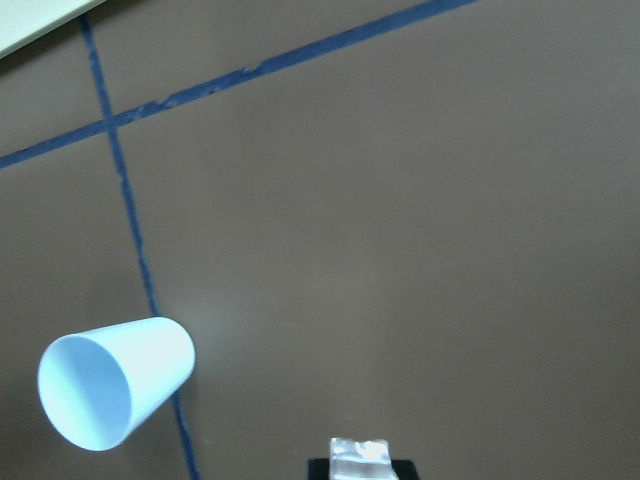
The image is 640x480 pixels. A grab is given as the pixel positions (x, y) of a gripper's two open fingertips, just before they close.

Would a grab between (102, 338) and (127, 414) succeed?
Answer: No

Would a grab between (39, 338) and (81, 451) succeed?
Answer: No

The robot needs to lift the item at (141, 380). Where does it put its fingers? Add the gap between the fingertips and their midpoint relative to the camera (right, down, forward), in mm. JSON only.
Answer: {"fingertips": [[88, 317], [144, 436]], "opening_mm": 90, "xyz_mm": [-141, 95, 317]}

